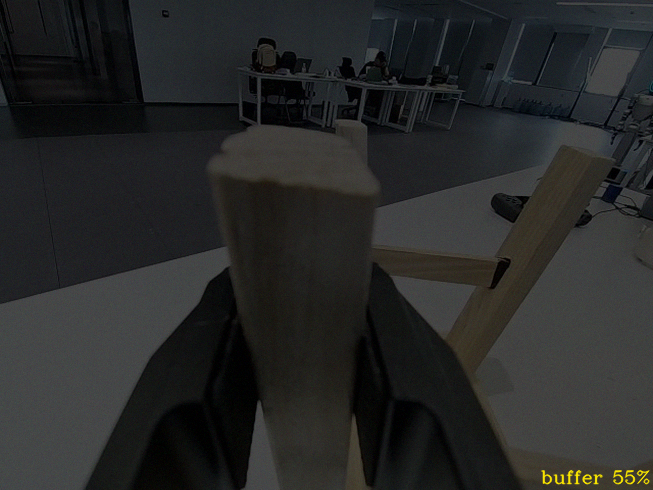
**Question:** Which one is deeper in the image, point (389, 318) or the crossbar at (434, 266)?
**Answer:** The crossbar at (434, 266) is further away.

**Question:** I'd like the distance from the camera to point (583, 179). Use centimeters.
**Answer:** Close to 20.3 cm.

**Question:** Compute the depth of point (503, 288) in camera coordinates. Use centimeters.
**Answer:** 24.8 cm from the camera.

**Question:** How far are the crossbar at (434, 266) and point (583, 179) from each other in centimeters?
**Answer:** About 11.0 cm apart.

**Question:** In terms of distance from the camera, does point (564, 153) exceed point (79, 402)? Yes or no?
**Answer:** No

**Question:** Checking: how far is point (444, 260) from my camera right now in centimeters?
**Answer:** The camera is 23.6 cm from point (444, 260).

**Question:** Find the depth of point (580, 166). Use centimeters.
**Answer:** It's 20.3 cm away.

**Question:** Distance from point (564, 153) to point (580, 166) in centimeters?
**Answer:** I'd say 1.6 cm.

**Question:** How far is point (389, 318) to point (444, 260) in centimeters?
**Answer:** ~19.2 cm

